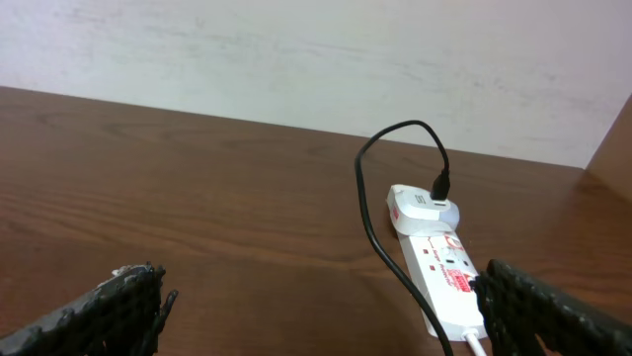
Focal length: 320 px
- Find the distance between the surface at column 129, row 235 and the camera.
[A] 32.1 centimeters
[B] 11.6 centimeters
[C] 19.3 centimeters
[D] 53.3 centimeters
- A
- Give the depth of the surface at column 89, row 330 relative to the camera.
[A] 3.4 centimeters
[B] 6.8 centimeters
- B
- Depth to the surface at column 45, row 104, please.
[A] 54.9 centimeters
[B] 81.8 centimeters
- A
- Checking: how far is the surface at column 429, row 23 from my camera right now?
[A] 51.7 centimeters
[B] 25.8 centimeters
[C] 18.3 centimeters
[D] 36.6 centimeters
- A
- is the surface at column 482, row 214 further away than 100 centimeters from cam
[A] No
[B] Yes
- A
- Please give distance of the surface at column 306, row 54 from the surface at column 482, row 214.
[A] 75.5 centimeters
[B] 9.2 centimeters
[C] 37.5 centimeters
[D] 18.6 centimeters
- C
